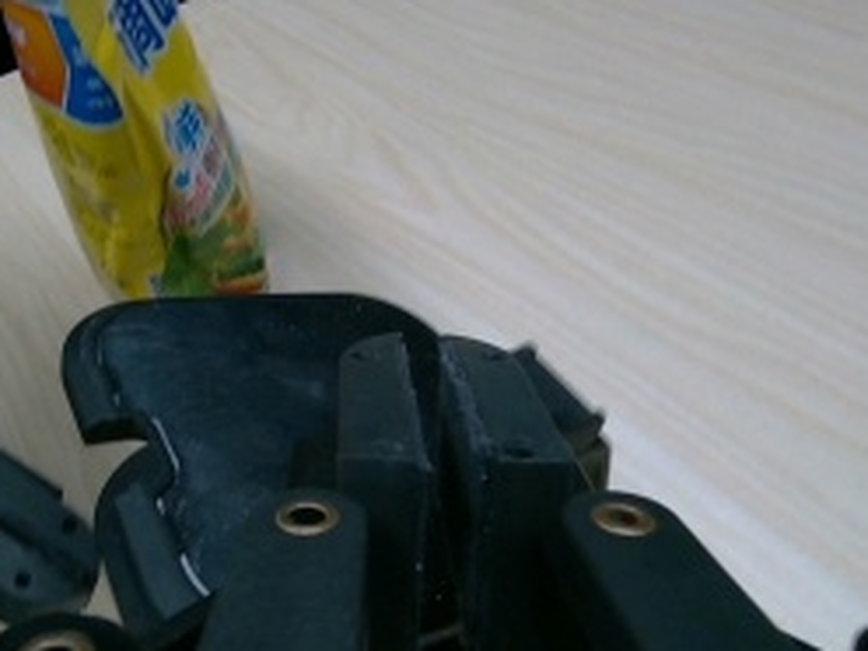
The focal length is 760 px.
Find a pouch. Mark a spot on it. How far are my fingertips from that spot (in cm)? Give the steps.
Where the fingertips would meet: at (415, 393), depth ≈ 11.2 cm
Pouch: at (145, 141), depth ≈ 21.0 cm
Ahead = object depth − fingertip depth = 21.0 − 11.2 = 9.8 cm
Right of the fingertips ≈ -6.7 cm
Down from the fingertips ≈ -6.4 cm
Straight-line distance = √(ahead² + right² + down²) = √(9.8² + (-6.7)² + (-6.4)²) = 13.5 cm
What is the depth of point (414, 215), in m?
0.328
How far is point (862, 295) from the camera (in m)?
0.268
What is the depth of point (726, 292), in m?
0.276
